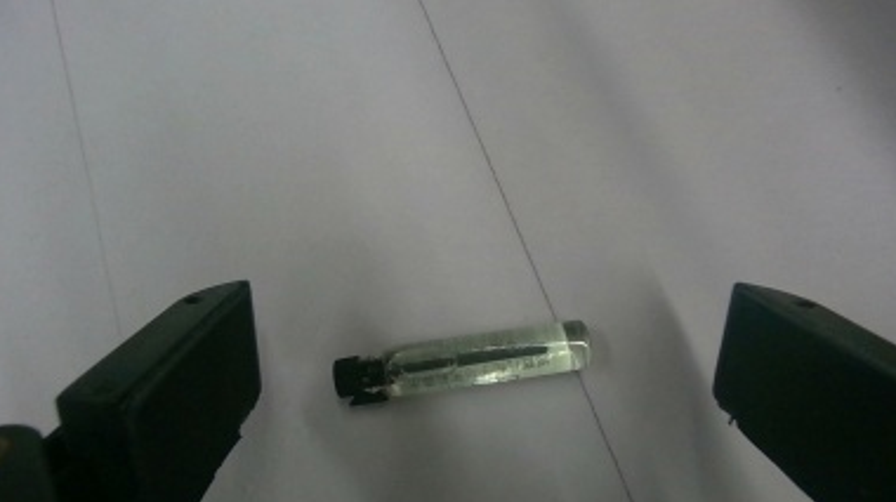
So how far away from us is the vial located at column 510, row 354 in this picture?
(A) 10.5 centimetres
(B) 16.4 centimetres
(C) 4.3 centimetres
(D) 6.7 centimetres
(A) 10.5 centimetres
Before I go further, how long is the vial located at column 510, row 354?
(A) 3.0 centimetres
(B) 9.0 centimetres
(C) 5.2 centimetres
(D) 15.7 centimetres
(C) 5.2 centimetres
